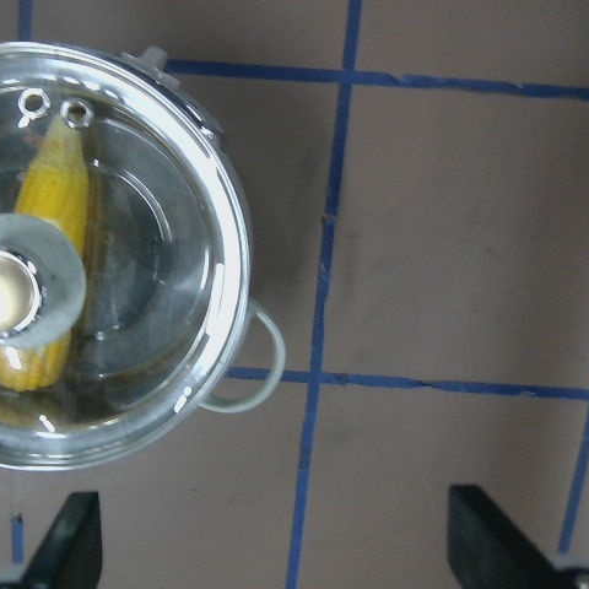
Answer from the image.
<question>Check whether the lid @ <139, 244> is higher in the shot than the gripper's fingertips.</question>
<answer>yes</answer>
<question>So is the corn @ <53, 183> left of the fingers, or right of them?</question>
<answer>left</answer>
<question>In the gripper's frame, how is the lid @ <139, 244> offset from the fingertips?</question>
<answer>left by 3.1 inches, up by 2.8 inches, forward by 10.4 inches</answer>
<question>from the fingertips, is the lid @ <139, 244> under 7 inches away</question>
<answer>no</answer>
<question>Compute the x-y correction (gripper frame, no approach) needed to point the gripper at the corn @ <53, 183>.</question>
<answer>left by 4.9 inches, up by 4.3 inches</answer>
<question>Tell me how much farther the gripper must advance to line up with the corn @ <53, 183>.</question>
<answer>8.4 inches</answer>
